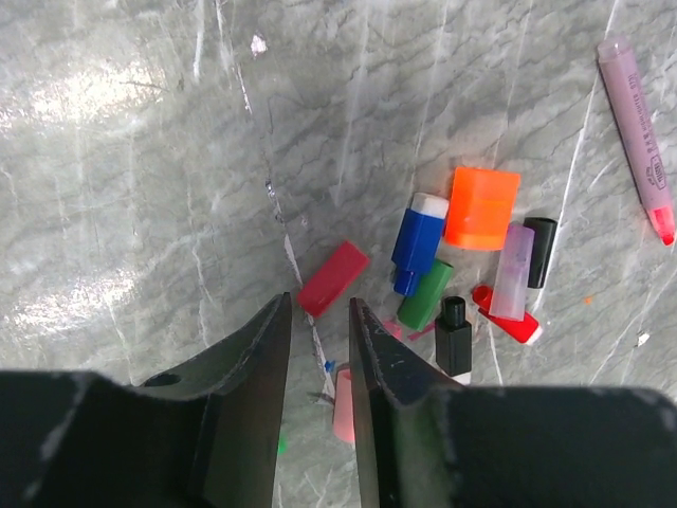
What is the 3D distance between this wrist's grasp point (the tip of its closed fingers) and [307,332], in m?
0.025

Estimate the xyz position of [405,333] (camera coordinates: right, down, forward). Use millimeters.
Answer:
(30, 34, 182)

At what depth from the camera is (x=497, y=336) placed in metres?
0.198

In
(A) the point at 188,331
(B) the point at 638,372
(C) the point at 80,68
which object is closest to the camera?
(C) the point at 80,68

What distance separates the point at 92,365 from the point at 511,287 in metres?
0.164

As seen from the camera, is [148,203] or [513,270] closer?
[148,203]

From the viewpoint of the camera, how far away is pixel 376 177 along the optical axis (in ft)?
0.519

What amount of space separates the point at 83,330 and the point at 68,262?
2.5cm

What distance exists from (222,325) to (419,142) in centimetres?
10.3

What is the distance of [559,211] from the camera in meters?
0.186

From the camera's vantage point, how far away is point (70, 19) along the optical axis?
11.9 centimetres

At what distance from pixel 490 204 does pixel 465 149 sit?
0.081ft

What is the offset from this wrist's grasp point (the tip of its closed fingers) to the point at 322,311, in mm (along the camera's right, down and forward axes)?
(0, 3, 10)

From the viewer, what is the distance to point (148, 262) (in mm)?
144

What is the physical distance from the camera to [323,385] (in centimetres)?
17.9

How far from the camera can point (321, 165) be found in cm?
15.1

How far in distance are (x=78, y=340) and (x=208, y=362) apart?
89 millimetres

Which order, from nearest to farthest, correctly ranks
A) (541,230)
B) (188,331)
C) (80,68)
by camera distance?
(80,68), (188,331), (541,230)

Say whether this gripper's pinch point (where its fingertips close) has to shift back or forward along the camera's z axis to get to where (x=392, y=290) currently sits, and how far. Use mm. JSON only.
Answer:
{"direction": "forward", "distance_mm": 25}

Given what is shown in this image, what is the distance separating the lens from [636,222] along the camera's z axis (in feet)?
0.661

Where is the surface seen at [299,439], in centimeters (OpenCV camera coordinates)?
(-1.7, 8.2, 18.4)

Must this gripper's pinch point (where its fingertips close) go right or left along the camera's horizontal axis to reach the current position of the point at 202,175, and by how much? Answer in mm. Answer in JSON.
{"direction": "left", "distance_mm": 40}

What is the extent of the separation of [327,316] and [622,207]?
0.151 metres

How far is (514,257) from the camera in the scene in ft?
0.565

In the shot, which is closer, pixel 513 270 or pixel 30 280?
pixel 30 280

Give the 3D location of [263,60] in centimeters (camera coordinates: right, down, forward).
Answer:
(-2.4, -6.5, 13.6)

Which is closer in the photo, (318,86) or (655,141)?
(318,86)
